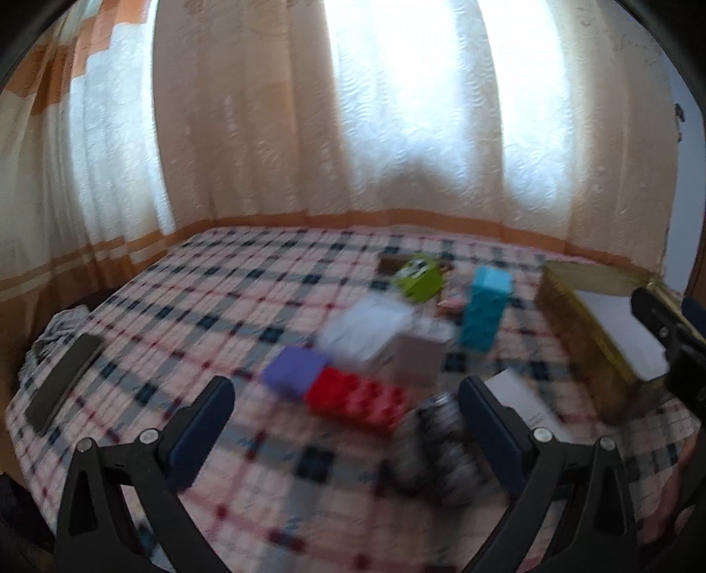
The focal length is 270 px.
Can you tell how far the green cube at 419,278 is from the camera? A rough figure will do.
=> approx. 0.26 metres
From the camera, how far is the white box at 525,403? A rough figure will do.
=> approx. 0.13 metres
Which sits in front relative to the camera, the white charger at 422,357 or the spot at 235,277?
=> the white charger at 422,357
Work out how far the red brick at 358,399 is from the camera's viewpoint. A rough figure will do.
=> approx. 0.16 metres
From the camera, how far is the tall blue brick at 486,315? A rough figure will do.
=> approx. 0.19 metres
